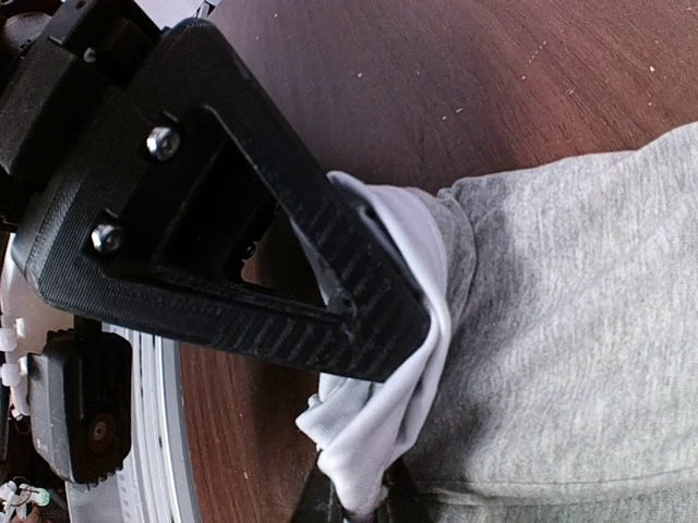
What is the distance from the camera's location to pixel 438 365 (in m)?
0.076

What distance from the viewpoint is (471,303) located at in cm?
9.8

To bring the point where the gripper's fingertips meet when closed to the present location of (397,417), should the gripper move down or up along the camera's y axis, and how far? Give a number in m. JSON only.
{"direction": "up", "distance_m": 0.022}

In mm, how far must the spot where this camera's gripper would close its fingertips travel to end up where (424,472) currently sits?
20

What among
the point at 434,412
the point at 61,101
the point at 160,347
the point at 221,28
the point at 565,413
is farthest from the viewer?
the point at 221,28

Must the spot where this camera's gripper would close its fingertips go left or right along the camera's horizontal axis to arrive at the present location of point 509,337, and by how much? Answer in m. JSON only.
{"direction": "right", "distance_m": 0.039}

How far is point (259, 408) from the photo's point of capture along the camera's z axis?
14.4 cm

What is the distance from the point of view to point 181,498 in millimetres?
174

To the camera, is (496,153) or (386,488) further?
(496,153)

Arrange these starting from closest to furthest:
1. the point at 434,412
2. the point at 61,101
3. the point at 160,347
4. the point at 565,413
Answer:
the point at 61,101, the point at 565,413, the point at 434,412, the point at 160,347

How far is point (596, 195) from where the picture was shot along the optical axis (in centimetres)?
8.2

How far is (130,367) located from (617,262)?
6.01 inches

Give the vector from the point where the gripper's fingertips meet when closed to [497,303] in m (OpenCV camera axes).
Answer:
(0.037, -0.043, 0.002)

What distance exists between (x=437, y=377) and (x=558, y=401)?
34mm

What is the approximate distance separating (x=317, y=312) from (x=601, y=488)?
81 millimetres

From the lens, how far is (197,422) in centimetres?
17.3

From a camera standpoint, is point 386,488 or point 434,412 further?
point 434,412

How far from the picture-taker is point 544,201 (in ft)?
0.298

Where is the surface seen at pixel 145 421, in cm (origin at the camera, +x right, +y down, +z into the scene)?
(-14.8, 11.5, 21.7)

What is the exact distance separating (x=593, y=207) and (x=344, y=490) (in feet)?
0.295

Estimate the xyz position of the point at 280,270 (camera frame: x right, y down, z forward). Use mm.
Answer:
(-31, 5, 153)

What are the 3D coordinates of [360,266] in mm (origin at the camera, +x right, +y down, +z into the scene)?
(1, 1, 68)

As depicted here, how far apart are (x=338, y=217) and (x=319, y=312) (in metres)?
0.018

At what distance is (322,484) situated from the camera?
2.71 inches

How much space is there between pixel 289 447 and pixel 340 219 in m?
0.103

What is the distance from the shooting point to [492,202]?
0.330ft

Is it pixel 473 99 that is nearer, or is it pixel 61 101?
pixel 61 101
